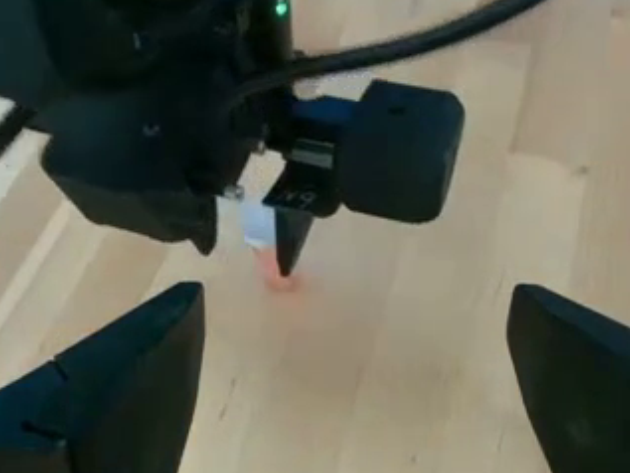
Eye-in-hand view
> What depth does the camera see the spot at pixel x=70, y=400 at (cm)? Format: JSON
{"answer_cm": 6.7}
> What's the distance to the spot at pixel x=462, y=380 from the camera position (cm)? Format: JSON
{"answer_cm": 34.0}
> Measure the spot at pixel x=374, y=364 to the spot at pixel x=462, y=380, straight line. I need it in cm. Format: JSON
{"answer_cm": 4.6}
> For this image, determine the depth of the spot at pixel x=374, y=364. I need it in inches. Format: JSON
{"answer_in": 13.8}
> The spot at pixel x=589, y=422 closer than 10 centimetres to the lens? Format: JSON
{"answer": true}
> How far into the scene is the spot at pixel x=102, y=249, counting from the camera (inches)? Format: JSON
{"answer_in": 16.4}
